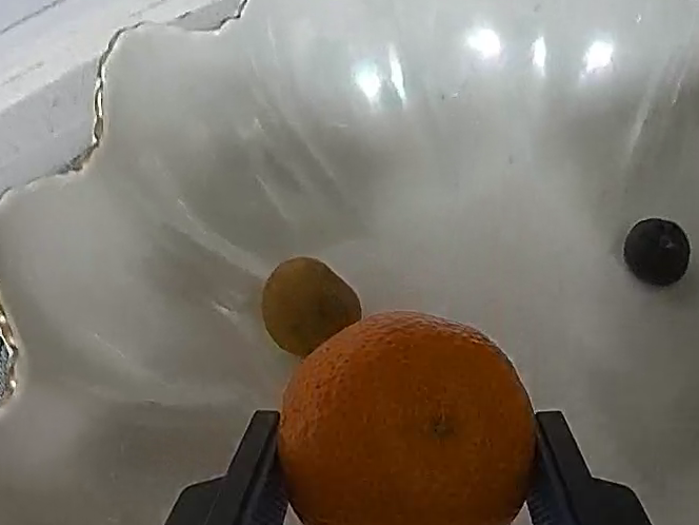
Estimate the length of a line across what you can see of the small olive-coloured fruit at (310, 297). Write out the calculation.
Actual size ≈ 2.4 cm
Edges: (265, 327), (340, 278)
Size in pixels = √((340 − 265)² + (327 − 278)²) = 90 px
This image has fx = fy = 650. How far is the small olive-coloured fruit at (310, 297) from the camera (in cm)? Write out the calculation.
Depth = focal length × actual size ÷ size in pixels = 650 × 2.4 ÷ 90 = 17.3 cm
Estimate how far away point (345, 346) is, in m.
0.107
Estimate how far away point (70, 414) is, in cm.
12.9
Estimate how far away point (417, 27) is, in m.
0.204
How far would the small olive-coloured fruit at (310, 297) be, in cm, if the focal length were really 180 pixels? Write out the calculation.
Depth = focal length × actual size ÷ size in pixels = 180 × 2.4 ÷ 90 = 4.8 cm
